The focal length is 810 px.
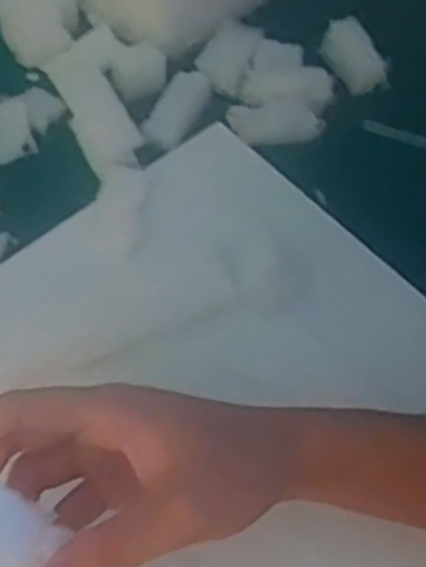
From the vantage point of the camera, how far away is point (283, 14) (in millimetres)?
623

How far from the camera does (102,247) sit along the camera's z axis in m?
0.481

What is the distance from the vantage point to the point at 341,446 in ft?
1.176

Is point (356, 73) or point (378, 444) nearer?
point (378, 444)

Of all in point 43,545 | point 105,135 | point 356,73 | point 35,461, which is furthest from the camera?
point 356,73

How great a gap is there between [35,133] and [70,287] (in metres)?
0.127

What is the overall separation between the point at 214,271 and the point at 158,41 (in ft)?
0.609

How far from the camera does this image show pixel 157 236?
1.584 feet

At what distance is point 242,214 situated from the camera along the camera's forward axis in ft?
1.657

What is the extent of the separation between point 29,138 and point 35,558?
0.306 m

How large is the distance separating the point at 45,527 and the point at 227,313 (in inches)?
6.99

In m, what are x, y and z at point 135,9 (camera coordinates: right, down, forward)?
(-0.055, -0.192, 0.562)

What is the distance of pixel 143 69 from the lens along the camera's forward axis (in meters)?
0.556

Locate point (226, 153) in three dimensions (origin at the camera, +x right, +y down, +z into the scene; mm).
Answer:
(9, -86, 533)

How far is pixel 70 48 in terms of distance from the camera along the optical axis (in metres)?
0.570

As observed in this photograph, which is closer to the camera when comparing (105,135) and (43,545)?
(43,545)

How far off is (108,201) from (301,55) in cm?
19.2

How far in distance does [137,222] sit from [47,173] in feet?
0.264

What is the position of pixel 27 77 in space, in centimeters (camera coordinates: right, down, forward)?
(-13.2, -14.7, 57.0)

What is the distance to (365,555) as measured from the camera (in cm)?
41.2

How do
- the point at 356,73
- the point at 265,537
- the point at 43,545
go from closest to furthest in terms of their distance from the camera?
the point at 43,545, the point at 265,537, the point at 356,73

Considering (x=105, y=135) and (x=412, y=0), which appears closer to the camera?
(x=105, y=135)

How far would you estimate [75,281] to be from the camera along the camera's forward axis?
0.472 meters
